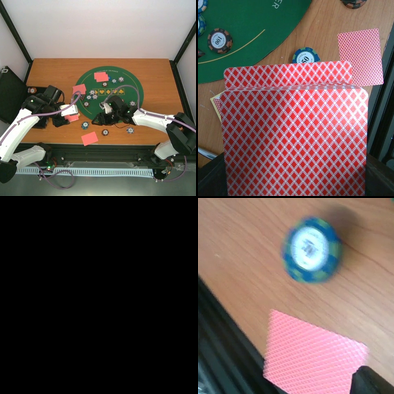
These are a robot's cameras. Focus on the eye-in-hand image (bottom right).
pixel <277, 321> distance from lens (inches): 9
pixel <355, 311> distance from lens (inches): 7
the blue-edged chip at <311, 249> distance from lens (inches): 7
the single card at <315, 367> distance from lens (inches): 8
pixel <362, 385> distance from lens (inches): 3
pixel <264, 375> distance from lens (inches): 10
